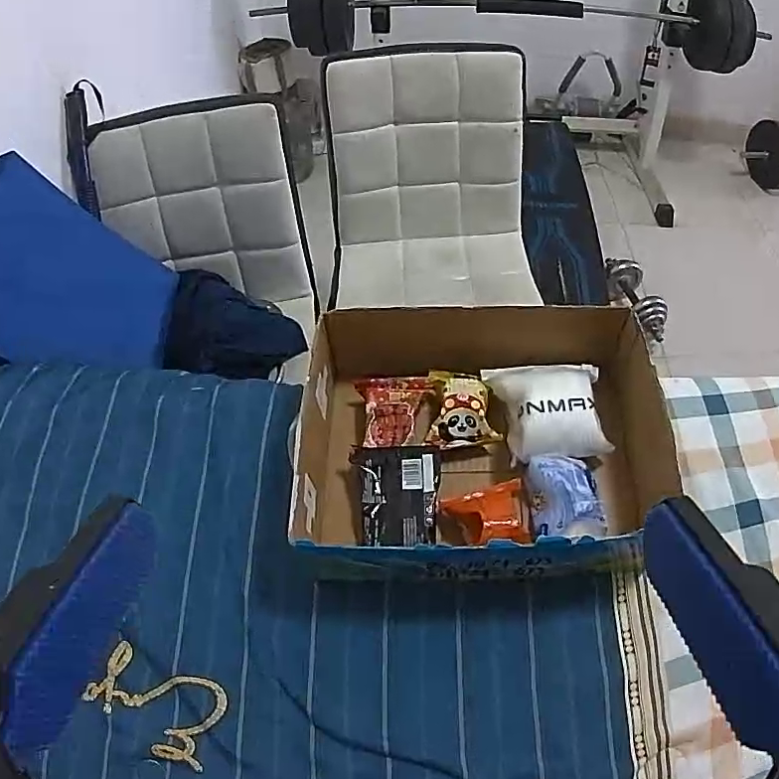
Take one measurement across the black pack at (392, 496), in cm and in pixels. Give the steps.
Real size ≈ 7.6 cm
Endpoints: (358, 496), (437, 496)
Apparent size = 437 − 358 = 79 px
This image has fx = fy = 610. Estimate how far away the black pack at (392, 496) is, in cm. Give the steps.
Distance from the camera = focal length × real size ÷ apparent size = 610 × 7.6 ÷ 79 = 58.7 cm
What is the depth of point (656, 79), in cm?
190.5
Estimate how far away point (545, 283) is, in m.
1.620
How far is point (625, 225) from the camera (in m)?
1.964
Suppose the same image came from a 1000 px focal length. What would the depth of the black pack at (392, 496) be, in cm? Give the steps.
Distance from the camera = focal length × real size ÷ apparent size = 1000 × 7.6 ÷ 79 = 96.2 cm
